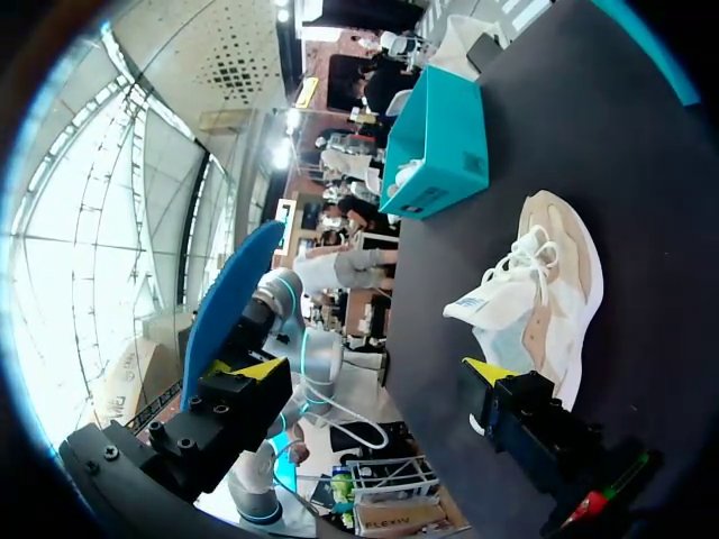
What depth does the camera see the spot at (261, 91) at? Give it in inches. Roughly 158.5 inches.
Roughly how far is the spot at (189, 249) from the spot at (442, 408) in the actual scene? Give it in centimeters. Roughly 601.2 centimeters.
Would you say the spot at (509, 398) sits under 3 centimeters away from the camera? No.
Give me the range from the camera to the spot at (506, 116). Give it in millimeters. Roughly 326 millimeters.
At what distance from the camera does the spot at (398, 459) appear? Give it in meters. Roughly 1.751 meters.
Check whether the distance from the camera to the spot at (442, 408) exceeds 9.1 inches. Yes.
